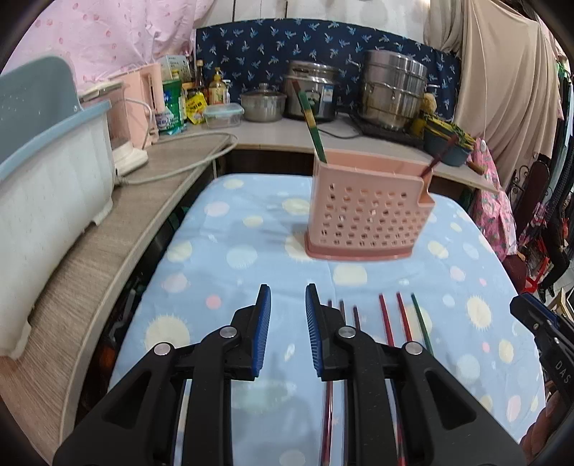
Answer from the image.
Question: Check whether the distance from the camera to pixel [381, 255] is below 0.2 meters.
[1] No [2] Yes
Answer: [1] No

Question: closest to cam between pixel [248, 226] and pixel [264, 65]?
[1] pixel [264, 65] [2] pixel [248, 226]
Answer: [2] pixel [248, 226]

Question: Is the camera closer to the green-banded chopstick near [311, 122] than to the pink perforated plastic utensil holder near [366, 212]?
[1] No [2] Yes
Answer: [2] Yes

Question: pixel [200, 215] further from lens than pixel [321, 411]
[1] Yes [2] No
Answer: [1] Yes

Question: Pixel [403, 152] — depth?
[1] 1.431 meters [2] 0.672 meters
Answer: [2] 0.672 meters

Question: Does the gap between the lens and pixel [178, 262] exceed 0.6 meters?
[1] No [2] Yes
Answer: [1] No

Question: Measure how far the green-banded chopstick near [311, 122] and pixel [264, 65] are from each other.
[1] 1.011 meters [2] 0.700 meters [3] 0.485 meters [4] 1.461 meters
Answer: [1] 1.011 meters

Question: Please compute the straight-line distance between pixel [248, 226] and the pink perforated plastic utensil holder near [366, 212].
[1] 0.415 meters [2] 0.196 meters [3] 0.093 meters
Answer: [2] 0.196 meters

